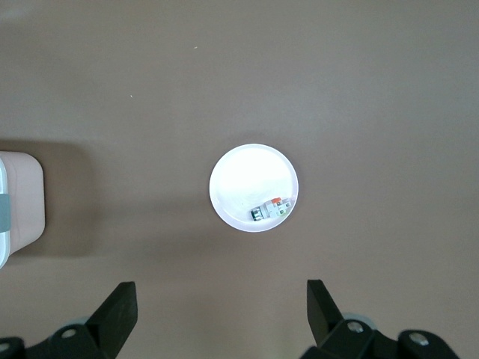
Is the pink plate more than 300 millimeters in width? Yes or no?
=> No
